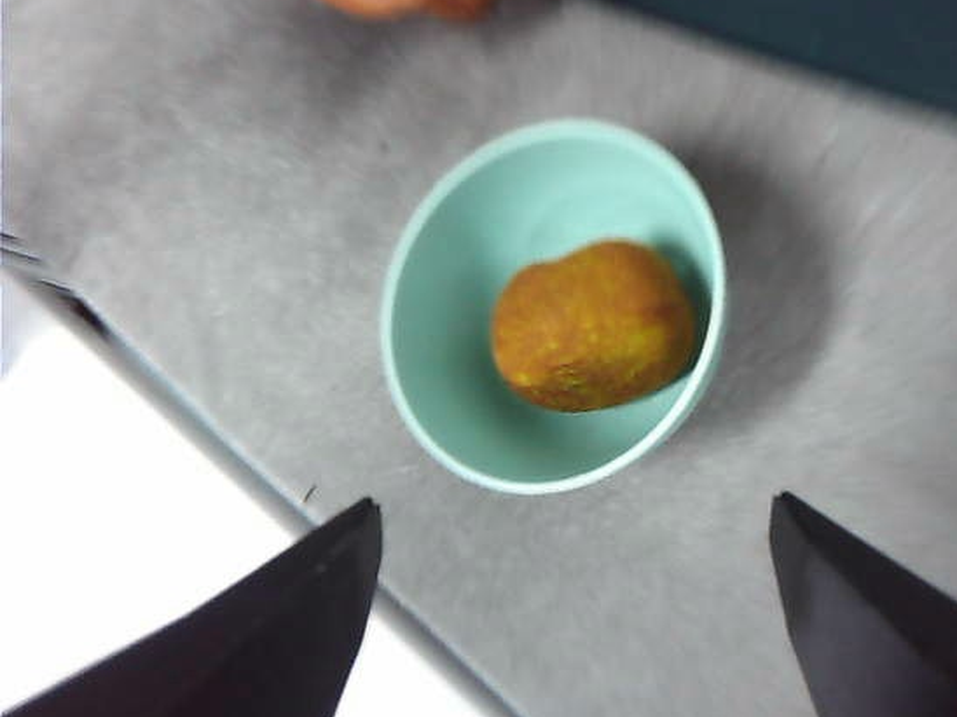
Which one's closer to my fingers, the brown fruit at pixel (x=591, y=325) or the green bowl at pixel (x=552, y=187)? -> the brown fruit
